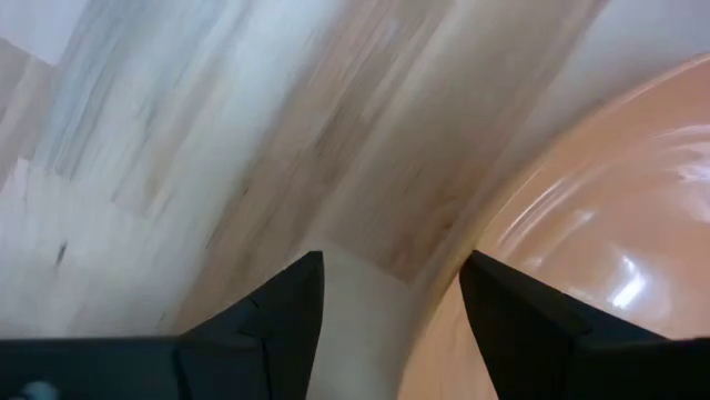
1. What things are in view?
A shiny orange-pink dish, a wood-patterned surface and two black gripper fingers.
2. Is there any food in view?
No, none is visible.
3. Do we move right or left to line up with the plate near 599,245?
right
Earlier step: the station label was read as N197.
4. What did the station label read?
The station label read N197.
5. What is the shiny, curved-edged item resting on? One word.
Wood
6. how far till the fingertips are even with the plate near 599,245
(Unit: inches) Digits only.
1.1
